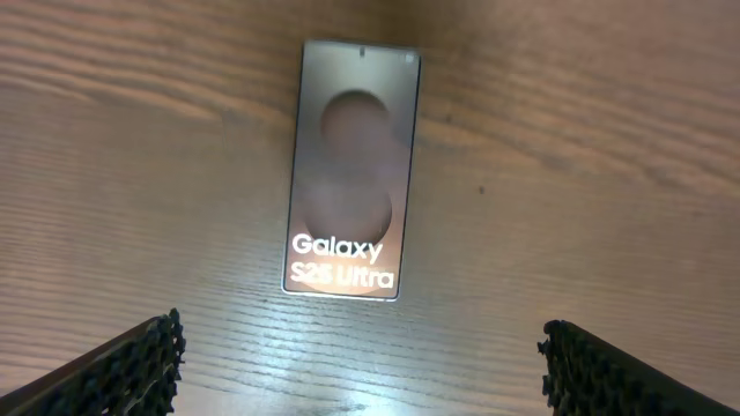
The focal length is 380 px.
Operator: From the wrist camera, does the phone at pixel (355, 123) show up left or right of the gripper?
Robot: Left.
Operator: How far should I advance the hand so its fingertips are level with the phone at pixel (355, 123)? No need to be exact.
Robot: About 0.17 m.
